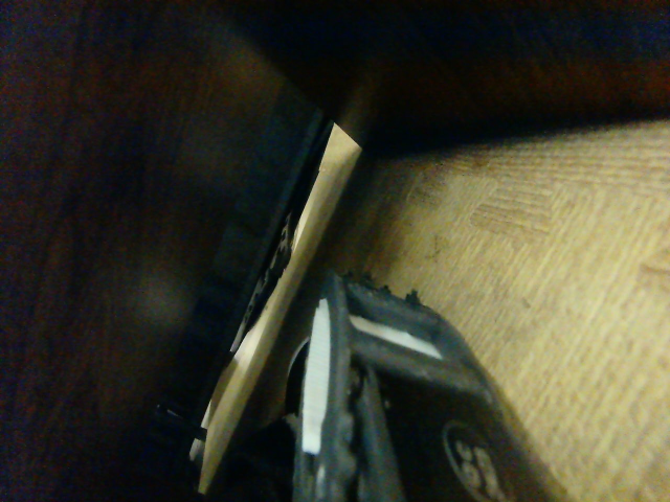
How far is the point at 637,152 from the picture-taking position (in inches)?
2.91

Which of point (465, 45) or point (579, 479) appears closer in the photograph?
point (579, 479)

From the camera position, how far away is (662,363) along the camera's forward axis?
5.4 cm

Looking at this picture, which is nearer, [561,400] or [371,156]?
[561,400]

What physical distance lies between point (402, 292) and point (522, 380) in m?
0.067

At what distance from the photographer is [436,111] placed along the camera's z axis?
14.9 cm

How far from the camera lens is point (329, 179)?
416mm

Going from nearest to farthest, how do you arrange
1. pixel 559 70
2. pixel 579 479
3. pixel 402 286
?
1. pixel 579 479
2. pixel 559 70
3. pixel 402 286

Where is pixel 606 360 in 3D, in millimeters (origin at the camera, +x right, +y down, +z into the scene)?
(60, 29, 62)

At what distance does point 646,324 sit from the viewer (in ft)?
0.193

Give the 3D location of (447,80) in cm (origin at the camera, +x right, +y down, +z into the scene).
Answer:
(5.1, -5.7, 11.9)

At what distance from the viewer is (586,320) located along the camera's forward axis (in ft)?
0.226

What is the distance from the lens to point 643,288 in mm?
62

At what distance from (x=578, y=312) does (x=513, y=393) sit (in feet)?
0.085

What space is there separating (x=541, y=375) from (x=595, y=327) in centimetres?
1.7

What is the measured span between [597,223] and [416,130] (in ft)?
0.402

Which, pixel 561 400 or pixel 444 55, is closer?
pixel 561 400

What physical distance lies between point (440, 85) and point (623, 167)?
7.1 centimetres

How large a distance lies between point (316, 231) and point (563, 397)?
296mm

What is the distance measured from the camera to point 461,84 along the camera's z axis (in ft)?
0.382

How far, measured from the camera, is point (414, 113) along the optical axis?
16.5 centimetres

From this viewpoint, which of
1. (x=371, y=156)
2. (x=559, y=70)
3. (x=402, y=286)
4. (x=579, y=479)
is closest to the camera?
(x=579, y=479)

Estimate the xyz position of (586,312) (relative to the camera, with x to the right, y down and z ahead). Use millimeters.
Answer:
(62, 21, 70)
